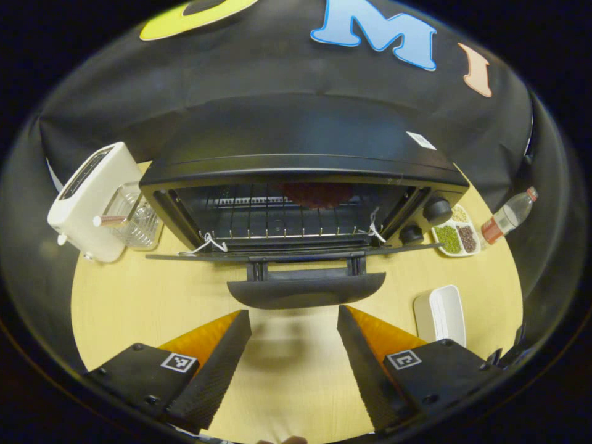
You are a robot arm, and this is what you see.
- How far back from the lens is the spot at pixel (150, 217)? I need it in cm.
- 28.7 centimetres from the camera.
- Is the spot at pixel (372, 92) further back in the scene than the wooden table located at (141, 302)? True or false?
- True.
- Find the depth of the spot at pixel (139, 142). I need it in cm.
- I'd say 38.0 centimetres.
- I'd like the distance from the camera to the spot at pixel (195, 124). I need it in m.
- 0.181 metres or so.
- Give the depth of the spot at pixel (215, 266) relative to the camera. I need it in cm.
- It's 28.0 centimetres away.
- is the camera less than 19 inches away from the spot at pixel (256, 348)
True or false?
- True.
